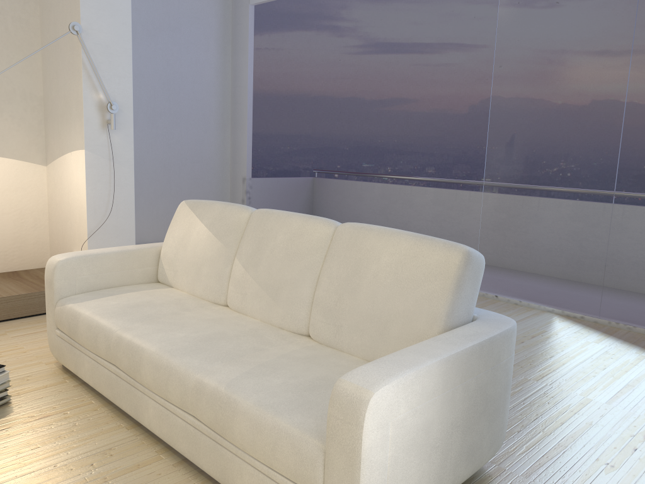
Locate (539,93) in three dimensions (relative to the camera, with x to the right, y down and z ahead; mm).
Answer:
(1618, -1106, 4164)

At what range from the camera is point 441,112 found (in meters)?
9.64

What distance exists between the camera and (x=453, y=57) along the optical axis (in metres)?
9.48

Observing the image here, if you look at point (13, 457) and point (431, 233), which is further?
point (431, 233)

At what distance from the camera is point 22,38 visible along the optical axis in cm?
401

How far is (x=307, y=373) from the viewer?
6.30ft

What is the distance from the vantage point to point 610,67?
3.81 metres

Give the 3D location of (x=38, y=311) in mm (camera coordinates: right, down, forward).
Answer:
(-1868, 453, 3668)

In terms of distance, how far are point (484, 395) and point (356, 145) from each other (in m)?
8.31

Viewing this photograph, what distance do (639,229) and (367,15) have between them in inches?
275

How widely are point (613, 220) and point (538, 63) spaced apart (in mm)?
1275

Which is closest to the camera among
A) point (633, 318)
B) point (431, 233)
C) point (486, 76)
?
point (633, 318)

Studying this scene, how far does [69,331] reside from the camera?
8.74 ft

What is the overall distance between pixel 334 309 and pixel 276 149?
8.05 metres

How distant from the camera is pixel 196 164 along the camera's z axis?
21.5 feet

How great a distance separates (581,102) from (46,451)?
386 centimetres

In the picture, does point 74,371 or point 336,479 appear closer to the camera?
point 336,479

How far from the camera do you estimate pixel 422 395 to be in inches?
61.2

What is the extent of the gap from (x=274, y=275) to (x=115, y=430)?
898mm

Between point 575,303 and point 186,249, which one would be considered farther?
point 575,303

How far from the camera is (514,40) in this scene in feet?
14.0

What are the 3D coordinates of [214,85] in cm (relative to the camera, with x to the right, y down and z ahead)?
(-127, -184, 656)

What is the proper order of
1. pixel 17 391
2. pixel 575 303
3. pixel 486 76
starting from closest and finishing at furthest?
pixel 17 391 < pixel 575 303 < pixel 486 76
